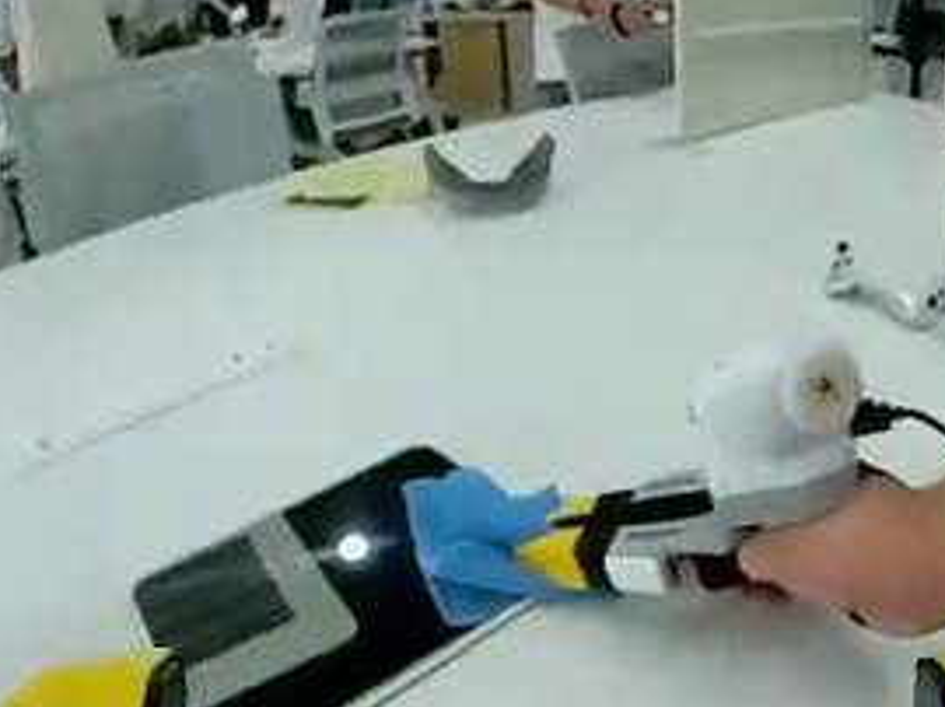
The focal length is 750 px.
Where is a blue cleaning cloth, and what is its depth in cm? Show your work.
Location: (470, 523)
Endpoints: (416, 559), (549, 526)
Apparent size = √((549 - 416)² + (559 - 526)²) = 137 px
Real size ≈ 7.6 cm
Distance from the camera = focal length × real size / apparent size = 750 × 7.6 / 137 = 41.6 cm
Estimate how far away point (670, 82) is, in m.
1.75
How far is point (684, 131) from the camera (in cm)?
121.8
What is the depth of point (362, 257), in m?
0.84
